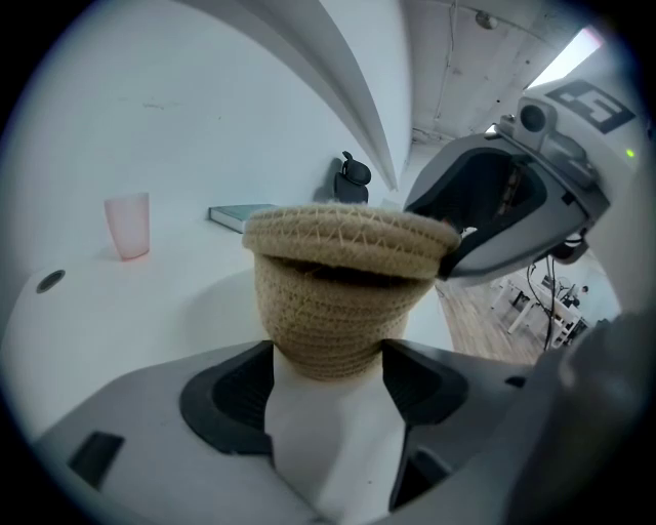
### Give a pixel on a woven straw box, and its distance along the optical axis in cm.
x=328, y=318, 6.7 cm

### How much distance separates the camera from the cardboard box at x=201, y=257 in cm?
not found

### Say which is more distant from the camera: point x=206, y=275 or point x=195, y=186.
point x=195, y=186

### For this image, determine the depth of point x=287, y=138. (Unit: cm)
49.7

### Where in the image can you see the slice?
no slice in view

